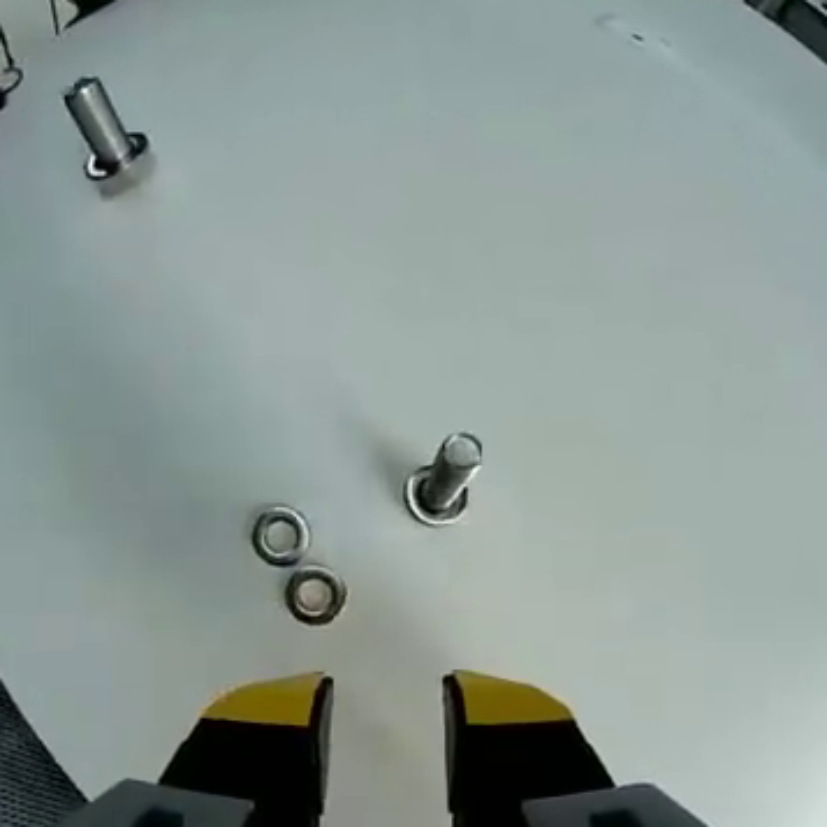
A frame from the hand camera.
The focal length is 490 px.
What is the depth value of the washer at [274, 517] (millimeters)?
159 millimeters from the camera.

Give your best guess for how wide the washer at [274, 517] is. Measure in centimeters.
Just about 2.0 centimeters.

